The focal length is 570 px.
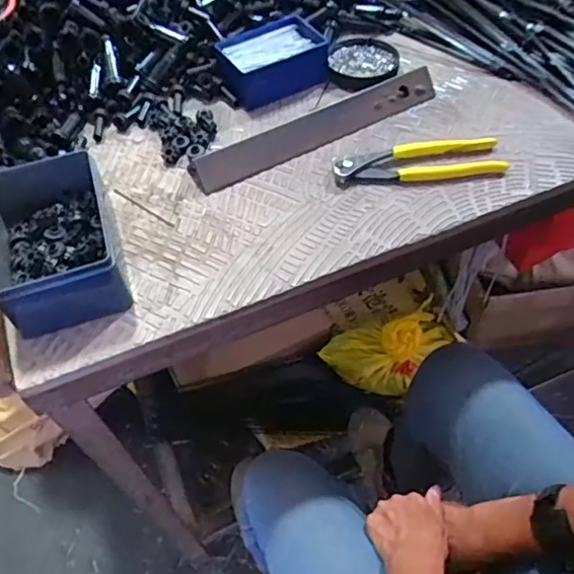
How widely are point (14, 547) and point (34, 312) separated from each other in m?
0.884

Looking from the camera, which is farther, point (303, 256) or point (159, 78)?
point (159, 78)

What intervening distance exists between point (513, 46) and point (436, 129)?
0.174 meters

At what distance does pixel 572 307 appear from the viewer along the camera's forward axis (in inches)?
46.94

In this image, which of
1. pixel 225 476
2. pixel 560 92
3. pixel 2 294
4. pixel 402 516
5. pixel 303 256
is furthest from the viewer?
pixel 225 476

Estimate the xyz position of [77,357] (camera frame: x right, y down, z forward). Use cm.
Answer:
(-16.7, 5.6, 45.3)

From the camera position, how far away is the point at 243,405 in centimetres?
116.3

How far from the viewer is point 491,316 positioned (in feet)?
3.919

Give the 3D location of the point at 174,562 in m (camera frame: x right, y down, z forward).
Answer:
(-0.215, 0.529, 1.091)

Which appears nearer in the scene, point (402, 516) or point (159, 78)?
point (402, 516)

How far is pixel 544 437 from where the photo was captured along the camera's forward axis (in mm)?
596

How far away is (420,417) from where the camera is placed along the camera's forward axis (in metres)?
0.702

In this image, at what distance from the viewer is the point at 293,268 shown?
50.1 cm

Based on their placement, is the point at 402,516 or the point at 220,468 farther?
the point at 220,468

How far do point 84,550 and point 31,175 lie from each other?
87.3cm

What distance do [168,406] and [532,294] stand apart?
761mm

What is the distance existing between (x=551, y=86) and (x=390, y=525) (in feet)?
1.691

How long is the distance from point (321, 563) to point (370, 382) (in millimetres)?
695

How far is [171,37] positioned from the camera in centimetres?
68.7

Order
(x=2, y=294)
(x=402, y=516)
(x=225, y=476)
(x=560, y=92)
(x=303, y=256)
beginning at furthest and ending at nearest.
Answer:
(x=225, y=476), (x=560, y=92), (x=402, y=516), (x=303, y=256), (x=2, y=294)

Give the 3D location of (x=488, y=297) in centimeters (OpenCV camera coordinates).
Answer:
(41.0, 2.2, 115.5)

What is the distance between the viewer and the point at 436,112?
63.9 centimetres

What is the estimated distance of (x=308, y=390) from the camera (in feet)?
4.000
